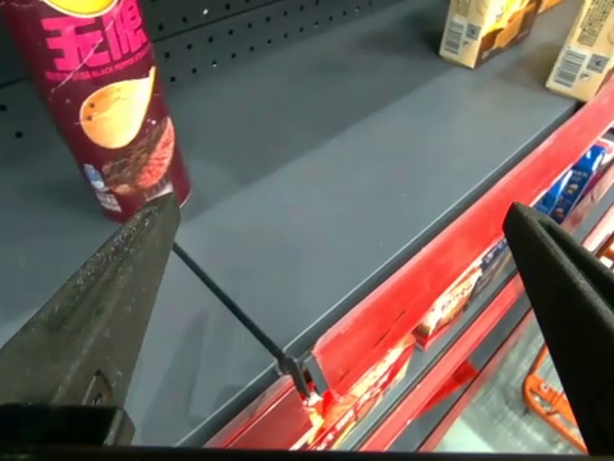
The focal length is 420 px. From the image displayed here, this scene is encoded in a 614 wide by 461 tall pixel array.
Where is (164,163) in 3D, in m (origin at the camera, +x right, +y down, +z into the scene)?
(-0.092, -0.043, 0.266)

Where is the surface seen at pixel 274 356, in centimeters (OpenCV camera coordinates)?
(-1.8, 6.8, 22.4)

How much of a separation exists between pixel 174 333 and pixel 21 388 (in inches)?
6.48

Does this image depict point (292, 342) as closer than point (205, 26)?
Yes

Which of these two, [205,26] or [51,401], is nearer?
[51,401]

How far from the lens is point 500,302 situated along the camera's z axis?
70.5cm

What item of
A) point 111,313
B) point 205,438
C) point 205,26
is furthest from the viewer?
point 205,26

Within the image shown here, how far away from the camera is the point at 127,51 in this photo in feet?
0.745

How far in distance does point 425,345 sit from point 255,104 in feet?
1.408

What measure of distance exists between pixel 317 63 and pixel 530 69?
0.225 metres

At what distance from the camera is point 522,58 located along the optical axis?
1.495 feet

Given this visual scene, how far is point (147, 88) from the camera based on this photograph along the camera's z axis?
9.61 inches

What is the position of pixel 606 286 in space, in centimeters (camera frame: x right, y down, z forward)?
(6.5, 1.2, 9.0)

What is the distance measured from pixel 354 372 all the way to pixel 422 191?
0.459 ft

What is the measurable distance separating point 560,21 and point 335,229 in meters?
0.471

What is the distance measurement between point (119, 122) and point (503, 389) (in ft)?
3.681

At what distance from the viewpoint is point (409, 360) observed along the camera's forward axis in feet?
2.000

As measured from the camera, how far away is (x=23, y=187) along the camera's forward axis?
0.304 meters

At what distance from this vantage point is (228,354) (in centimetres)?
22.0

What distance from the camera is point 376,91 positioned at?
0.403m

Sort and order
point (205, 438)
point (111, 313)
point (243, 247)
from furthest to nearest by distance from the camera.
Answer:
point (243, 247) > point (205, 438) > point (111, 313)

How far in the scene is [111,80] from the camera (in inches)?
9.00

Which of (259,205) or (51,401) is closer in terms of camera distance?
(51,401)
